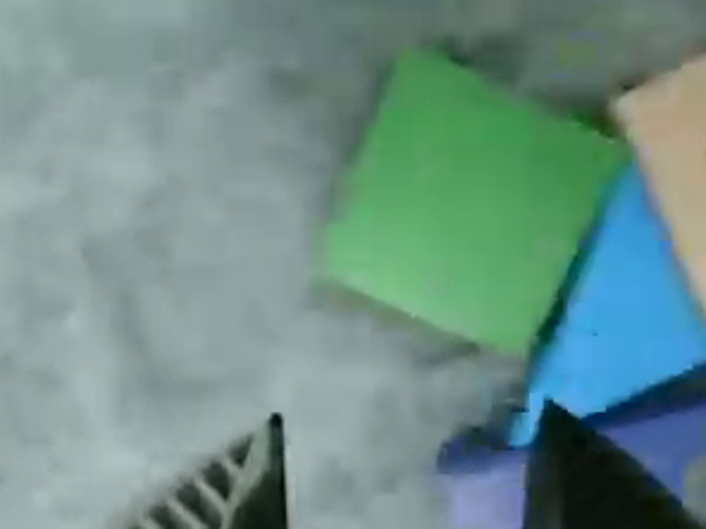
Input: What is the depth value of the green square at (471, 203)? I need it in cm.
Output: 15.8 centimeters
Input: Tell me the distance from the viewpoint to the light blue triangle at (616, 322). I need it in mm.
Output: 162 millimeters
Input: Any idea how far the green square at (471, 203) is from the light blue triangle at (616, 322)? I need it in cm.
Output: 2.9 centimeters
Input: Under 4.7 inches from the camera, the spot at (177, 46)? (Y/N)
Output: N
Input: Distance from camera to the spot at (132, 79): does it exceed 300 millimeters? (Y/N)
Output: N
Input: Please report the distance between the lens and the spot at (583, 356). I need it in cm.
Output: 16.3 centimeters
